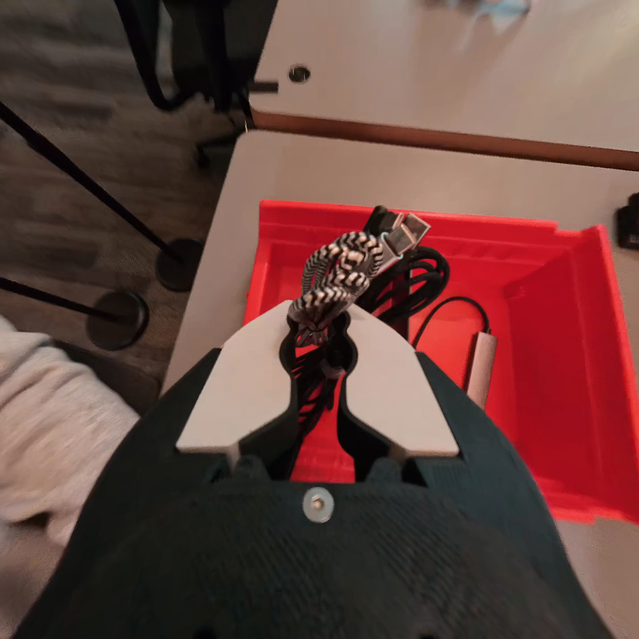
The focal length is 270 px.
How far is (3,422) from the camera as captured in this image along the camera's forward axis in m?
0.196

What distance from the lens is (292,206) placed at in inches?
9.07

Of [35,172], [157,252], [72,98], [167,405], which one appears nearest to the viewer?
[167,405]

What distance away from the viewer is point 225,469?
6.3cm

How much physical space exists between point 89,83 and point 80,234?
35.26 inches

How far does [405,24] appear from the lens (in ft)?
1.365

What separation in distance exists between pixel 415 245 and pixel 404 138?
333 millimetres

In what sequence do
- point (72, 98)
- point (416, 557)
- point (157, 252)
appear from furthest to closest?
point (72, 98), point (157, 252), point (416, 557)

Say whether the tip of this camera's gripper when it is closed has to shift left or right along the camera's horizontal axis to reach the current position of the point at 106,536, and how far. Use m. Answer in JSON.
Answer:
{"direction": "left", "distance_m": 0.038}

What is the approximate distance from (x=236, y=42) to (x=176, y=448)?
914 millimetres

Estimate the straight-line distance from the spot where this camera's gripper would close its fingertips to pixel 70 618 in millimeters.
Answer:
124

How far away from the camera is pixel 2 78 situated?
141.7 cm

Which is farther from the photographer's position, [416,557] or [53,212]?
[53,212]

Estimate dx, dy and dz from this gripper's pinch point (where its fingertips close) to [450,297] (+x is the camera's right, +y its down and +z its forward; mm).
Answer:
(150, -18, 161)

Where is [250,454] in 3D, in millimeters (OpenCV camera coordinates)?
(-17, 33, 66)

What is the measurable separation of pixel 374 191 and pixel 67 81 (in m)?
2.058

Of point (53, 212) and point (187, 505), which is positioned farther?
point (53, 212)

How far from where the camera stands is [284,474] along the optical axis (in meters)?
0.197

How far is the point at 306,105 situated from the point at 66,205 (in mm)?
1434

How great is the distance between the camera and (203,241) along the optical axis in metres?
1.160

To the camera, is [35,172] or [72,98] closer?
[35,172]

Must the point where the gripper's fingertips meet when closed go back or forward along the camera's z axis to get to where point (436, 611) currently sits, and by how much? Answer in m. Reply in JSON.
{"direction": "back", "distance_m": 0.106}

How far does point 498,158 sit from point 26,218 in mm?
1796

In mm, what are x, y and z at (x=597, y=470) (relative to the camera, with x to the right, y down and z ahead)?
(200, 108, 193)

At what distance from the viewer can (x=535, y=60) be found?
0.389m

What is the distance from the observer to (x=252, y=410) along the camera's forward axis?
7.3cm

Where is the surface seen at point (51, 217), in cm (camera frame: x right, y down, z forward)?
(-121.3, -46.1, 121.1)
